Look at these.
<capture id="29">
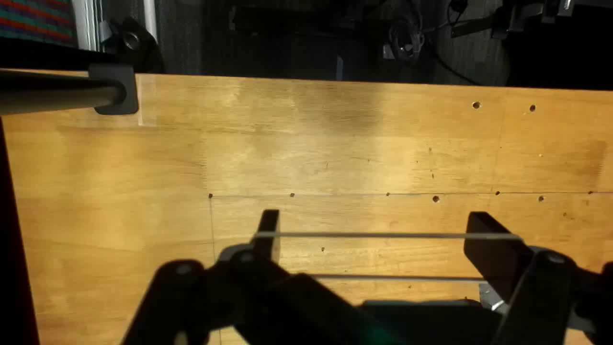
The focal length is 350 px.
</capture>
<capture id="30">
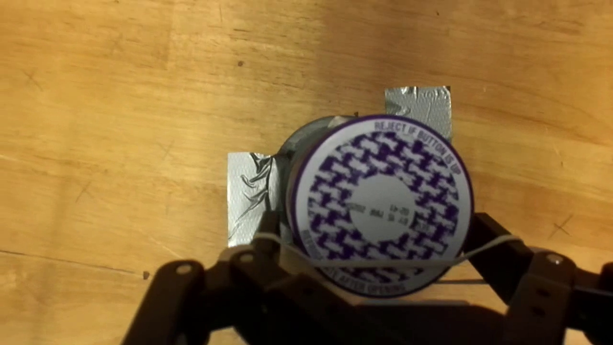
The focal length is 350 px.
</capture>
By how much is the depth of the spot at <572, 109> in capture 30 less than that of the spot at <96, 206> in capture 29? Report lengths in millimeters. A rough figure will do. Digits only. 161
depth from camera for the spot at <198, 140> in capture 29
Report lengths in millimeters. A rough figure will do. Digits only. 422
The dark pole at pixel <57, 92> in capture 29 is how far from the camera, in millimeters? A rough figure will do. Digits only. 270
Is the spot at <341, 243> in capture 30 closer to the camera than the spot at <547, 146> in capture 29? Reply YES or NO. YES
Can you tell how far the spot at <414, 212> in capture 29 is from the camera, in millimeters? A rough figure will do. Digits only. 482
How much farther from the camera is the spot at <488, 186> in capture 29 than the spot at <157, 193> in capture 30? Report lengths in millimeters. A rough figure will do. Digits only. 225
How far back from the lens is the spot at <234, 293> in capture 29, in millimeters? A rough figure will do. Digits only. 112
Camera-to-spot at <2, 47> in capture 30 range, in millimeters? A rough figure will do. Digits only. 258
